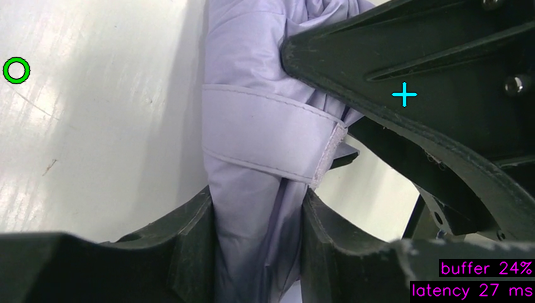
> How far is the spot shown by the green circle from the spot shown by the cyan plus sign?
5.7 inches.
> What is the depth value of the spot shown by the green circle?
4.1 inches.
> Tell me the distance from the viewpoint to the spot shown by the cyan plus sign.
3.7 inches.
